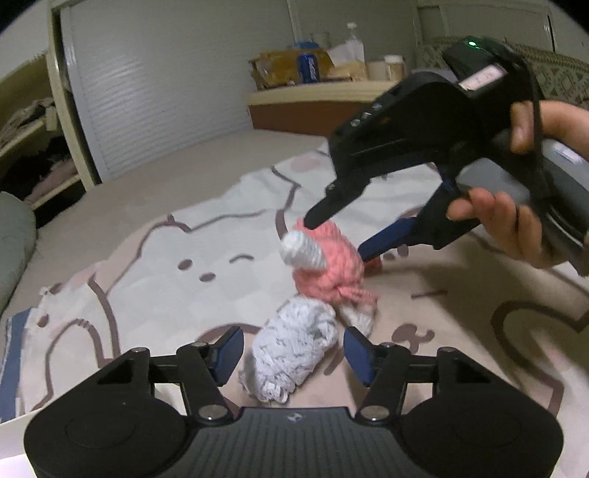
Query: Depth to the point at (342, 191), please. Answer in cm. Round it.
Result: 17 centimeters
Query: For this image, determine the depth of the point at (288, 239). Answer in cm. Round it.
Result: 17 centimeters
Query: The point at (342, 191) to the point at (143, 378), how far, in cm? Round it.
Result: 15 centimeters
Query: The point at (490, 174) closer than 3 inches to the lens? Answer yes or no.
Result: no
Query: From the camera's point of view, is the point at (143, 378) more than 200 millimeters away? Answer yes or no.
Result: no
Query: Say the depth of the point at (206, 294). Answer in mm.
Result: 270 millimeters
